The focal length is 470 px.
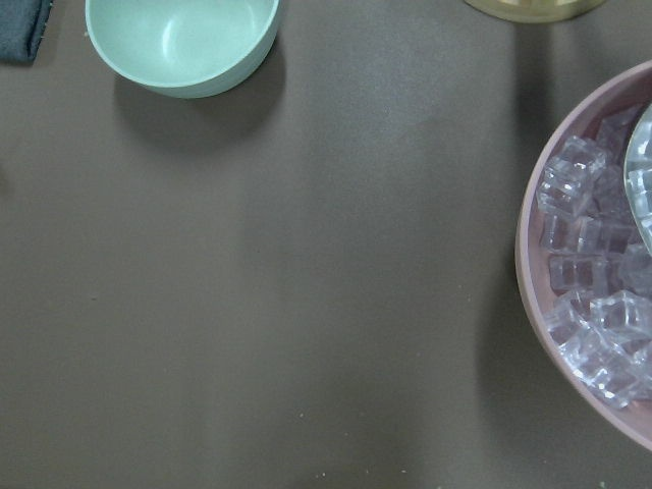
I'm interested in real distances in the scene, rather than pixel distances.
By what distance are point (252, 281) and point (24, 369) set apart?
0.178 m

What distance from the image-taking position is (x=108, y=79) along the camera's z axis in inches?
14.62

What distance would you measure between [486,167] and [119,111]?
10.95 inches

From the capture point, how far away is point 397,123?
0.337 meters

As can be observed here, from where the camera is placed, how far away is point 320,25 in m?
0.356

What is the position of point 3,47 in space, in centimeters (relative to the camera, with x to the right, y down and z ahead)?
(-25.8, -15.6, 37.3)

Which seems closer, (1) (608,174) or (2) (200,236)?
(1) (608,174)

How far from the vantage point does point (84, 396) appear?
1.088 feet

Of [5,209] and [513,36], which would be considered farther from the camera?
[5,209]

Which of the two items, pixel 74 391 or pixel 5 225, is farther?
pixel 5 225

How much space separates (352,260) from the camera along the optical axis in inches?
12.79

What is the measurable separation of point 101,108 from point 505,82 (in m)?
0.305

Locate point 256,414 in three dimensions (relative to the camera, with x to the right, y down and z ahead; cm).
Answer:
(-4.8, 11.5, 31.6)

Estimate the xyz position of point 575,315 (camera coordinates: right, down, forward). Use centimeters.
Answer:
(13.2, 3.9, 25.1)

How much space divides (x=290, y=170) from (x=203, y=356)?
0.144 metres

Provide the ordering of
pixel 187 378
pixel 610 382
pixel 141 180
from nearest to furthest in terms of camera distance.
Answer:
pixel 610 382, pixel 187 378, pixel 141 180

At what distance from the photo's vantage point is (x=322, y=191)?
0.335m

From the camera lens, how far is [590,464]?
28.7 centimetres

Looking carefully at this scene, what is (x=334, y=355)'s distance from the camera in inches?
12.44

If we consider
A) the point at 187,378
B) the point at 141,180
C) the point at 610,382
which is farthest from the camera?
the point at 141,180

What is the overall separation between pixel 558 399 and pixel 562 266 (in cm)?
8.5

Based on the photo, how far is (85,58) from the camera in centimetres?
37.7

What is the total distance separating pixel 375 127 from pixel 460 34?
9.3 cm
